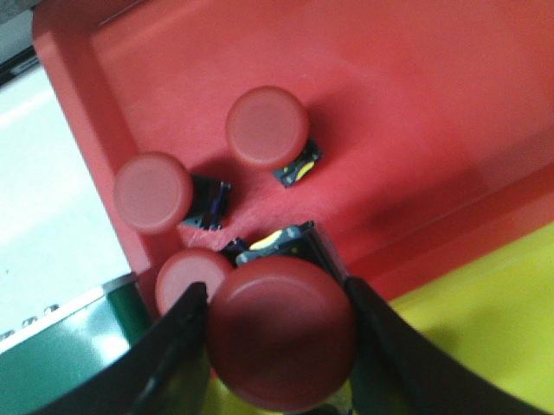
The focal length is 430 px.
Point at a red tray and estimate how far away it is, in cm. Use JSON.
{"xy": [428, 95], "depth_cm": 25.3}
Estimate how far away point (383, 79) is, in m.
0.258
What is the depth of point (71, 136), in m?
0.291
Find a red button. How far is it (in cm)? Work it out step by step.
Location: (268, 123)
Edges: (267, 86), (267, 169)
Size in pixels = 169 - 86 = 83 px
Real size ~ 3.7 cm
Distance from the camera = focal length * real size / size in pixels = 430 * 3.7 / 83 = 19.2 cm
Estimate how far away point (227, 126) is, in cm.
19.4
